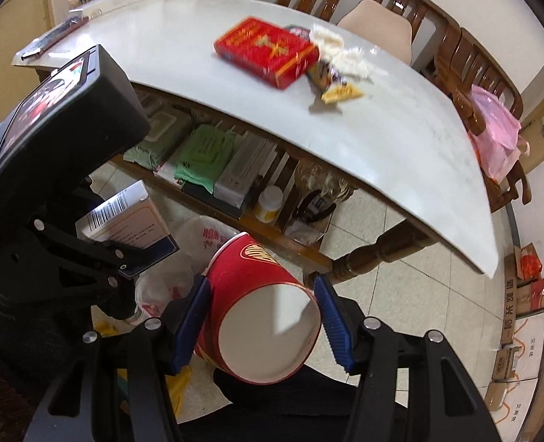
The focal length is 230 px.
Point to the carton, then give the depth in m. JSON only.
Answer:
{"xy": [123, 215], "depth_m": 0.124}

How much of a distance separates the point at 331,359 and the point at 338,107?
0.669 meters

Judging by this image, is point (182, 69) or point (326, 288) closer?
point (326, 288)

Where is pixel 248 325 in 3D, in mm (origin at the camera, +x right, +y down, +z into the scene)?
(-10, 43, 88)

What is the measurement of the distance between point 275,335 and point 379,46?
49.57 inches

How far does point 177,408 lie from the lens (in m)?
0.387

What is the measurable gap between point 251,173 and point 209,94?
31.3 cm

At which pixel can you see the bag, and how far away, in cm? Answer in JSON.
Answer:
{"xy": [208, 234], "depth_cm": 46.5}

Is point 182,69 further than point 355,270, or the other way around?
point 355,270

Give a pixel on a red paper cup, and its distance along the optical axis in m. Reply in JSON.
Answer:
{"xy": [260, 312], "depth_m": 0.089}

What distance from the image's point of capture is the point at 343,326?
0.073 m

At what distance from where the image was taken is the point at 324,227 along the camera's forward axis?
451 millimetres

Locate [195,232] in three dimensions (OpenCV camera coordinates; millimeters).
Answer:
(-153, 22, 442)

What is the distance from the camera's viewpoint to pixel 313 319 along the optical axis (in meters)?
0.098

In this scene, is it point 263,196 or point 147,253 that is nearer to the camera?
point 147,253

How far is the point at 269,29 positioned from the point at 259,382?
27.0 centimetres

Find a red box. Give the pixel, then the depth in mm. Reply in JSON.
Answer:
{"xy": [267, 51], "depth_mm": 160}

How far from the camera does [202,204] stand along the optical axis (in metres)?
0.504

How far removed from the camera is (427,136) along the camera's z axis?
0.228 meters

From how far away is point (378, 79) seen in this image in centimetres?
26.3

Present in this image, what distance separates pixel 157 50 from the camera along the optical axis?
178 mm

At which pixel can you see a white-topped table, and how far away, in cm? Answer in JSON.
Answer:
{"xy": [393, 134], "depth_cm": 19.9}
